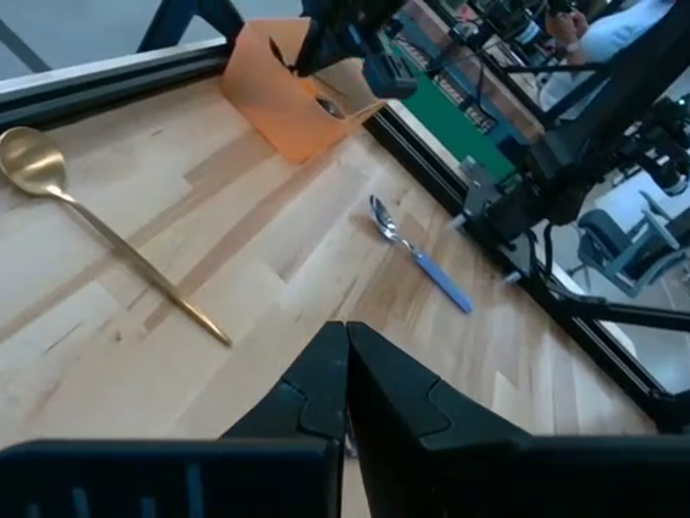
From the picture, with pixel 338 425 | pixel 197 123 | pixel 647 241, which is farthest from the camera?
pixel 647 241

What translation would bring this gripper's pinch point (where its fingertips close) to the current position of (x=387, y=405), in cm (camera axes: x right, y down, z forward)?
(0.6, 0.2, -4.0)

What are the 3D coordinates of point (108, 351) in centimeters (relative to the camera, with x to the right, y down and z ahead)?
(-12.5, 4.9, 23.4)

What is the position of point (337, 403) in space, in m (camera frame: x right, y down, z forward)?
(-0.001, 0.021, 0.066)

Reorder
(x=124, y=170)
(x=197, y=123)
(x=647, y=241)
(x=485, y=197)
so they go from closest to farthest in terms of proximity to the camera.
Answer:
(x=124, y=170), (x=197, y=123), (x=485, y=197), (x=647, y=241)

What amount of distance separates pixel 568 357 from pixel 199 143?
52.9 centimetres

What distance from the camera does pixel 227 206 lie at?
0.359 m

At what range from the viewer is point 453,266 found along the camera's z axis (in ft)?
1.830

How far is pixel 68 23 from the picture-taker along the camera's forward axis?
1.682m

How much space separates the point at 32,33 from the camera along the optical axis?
5.028ft

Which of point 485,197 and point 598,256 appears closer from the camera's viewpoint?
point 485,197

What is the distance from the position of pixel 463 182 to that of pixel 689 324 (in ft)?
1.104

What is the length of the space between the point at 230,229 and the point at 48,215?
4.95 inches

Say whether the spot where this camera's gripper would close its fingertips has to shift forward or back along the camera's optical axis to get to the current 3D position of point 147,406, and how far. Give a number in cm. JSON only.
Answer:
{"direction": "forward", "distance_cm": 12.2}

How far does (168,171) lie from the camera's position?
337 mm

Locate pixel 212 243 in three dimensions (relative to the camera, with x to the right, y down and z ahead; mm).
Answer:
(-95, -11, 326)

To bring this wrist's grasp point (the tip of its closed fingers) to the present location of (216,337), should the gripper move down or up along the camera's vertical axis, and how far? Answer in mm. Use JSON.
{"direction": "down", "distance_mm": 29}

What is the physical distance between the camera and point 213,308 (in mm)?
296

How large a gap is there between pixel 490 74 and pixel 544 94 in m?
0.256

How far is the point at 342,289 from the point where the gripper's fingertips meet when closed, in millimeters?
286

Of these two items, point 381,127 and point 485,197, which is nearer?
point 381,127

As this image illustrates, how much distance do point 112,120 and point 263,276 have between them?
16.0cm

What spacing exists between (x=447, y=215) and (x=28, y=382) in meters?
0.530

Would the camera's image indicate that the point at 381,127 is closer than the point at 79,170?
No

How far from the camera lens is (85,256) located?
25.5cm

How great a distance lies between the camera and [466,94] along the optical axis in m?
1.564

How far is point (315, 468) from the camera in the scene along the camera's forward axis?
34mm
